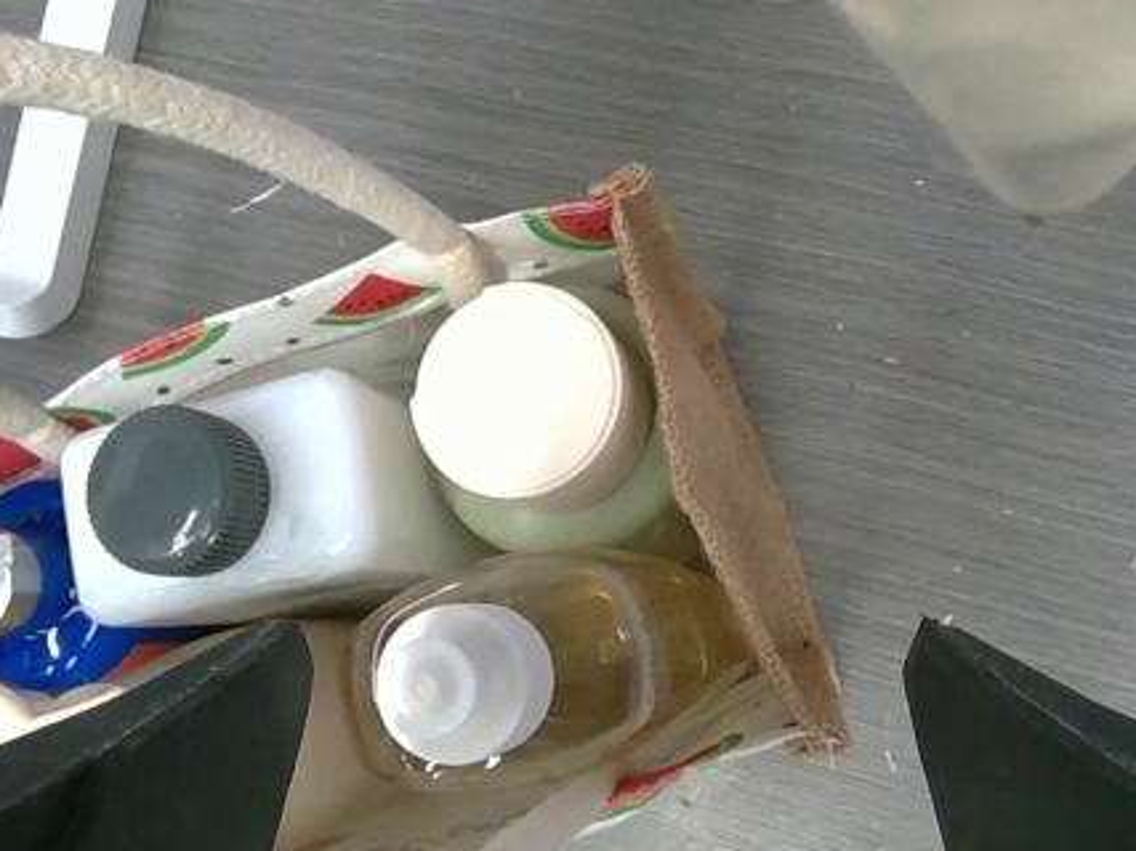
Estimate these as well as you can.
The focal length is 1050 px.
Does the dark cap at (182, 485) measure less than 9 centimeters from side to side? True or false?
True.
check: width of the white cap at (464, 676) < 2 centimeters? True or false?
False.
The white cap at (464, 676) is how far from the camera?
19.2 centimeters.
